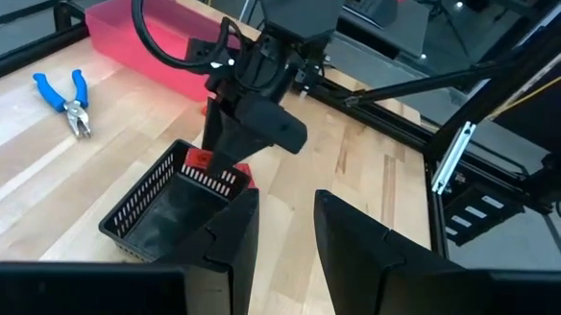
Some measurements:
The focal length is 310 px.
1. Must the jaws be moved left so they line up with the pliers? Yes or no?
Yes
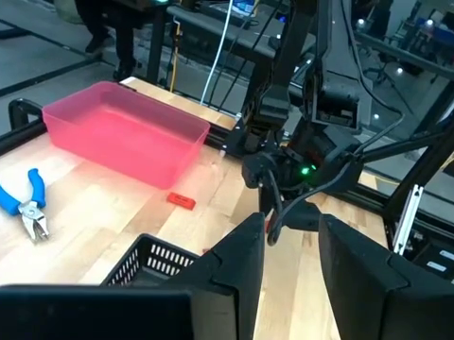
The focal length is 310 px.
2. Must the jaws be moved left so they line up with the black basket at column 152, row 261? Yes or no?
Yes
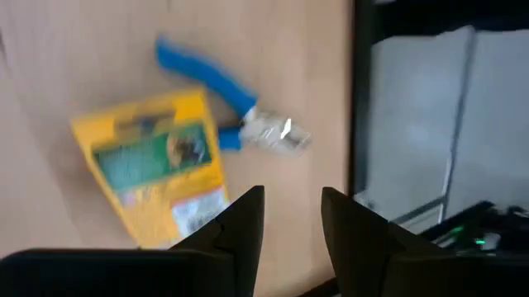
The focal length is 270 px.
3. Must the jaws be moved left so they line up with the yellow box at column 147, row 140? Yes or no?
Yes
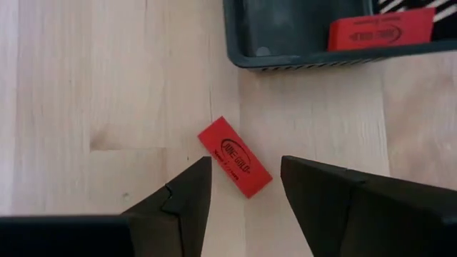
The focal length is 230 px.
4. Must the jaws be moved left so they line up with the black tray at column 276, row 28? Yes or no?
No
